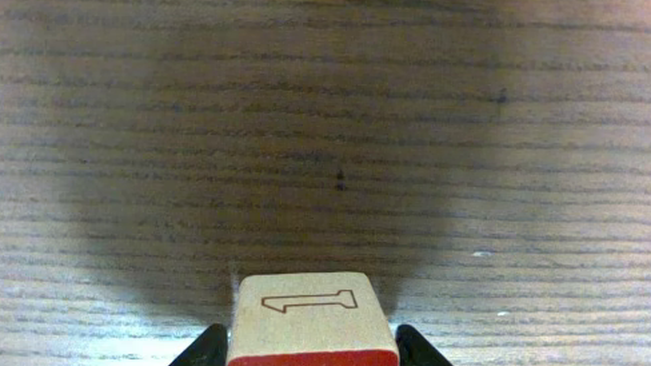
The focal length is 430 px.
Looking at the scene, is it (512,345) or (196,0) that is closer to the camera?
(196,0)

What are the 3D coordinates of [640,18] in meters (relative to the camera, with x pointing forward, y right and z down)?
(0.094, 0.066, -0.034)

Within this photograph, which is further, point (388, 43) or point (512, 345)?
point (512, 345)

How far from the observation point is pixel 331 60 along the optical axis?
0.291 ft

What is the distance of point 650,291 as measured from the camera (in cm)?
11.1

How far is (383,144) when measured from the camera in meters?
0.094

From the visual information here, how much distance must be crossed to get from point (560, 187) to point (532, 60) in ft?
0.097

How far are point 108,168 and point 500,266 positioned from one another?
3.60 inches

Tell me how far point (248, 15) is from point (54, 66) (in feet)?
0.130

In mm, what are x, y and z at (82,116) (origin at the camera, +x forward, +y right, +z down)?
(86, -49, -13)

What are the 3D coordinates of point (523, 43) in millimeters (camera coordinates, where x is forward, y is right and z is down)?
(92, 41, -29)

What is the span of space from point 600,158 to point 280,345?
0.082 m

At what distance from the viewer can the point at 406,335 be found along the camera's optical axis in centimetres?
8.7

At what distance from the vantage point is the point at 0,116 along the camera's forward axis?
0.084 metres

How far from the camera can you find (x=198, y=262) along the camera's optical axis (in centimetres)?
9.6

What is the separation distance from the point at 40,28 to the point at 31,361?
2.95 inches

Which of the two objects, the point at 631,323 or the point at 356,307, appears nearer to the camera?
the point at 356,307

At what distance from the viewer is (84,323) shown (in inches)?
3.80

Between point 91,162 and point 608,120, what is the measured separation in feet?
0.369

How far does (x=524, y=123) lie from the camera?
9.7cm

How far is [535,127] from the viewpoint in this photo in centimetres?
9.7
